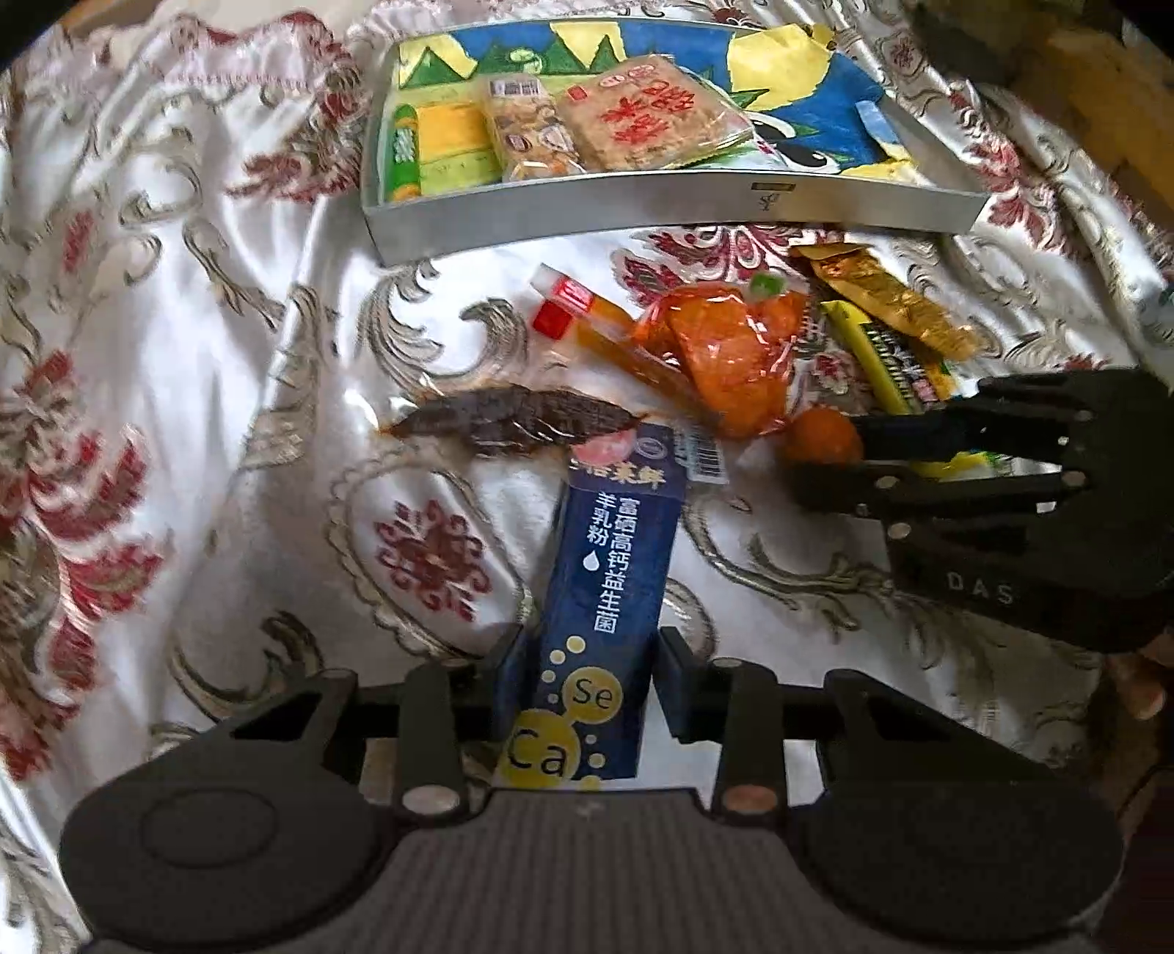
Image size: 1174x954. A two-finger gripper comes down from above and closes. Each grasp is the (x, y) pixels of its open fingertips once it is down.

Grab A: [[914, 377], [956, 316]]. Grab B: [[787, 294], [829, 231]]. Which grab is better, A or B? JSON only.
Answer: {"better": "A", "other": "misses"}

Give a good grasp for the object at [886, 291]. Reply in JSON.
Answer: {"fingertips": [[899, 371], [946, 302]]}

